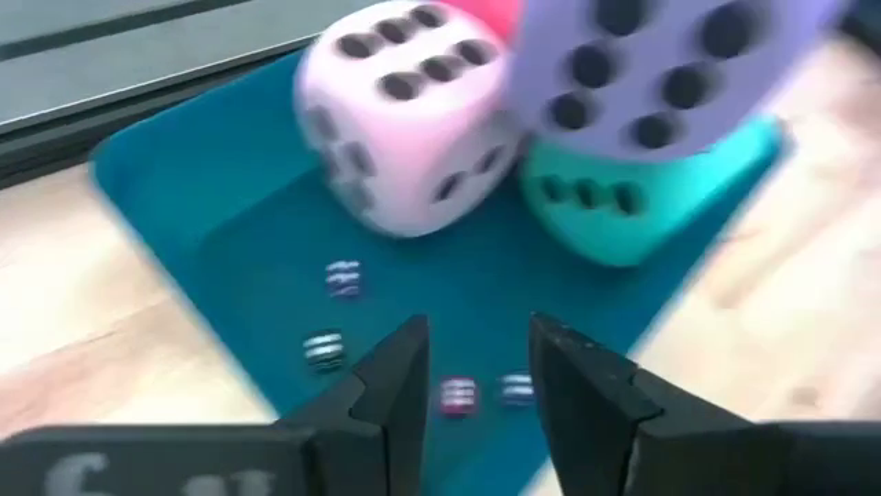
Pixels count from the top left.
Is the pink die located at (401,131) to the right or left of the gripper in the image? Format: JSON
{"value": "left"}
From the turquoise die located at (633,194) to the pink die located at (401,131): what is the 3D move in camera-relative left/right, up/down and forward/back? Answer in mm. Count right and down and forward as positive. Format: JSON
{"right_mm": -97, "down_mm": -21, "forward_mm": -21}
